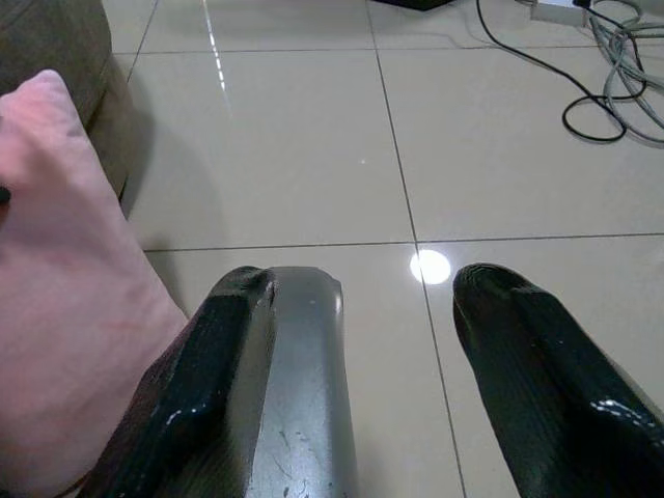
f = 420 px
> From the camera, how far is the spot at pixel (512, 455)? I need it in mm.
79 mm.
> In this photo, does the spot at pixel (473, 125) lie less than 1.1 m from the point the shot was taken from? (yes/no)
Yes.
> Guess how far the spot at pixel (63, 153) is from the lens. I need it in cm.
37.0 cm.
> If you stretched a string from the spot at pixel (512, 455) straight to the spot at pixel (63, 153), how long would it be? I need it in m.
0.413 m.
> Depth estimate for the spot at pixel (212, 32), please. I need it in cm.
101.2 cm.
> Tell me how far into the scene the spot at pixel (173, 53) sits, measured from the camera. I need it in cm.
95.3 cm.
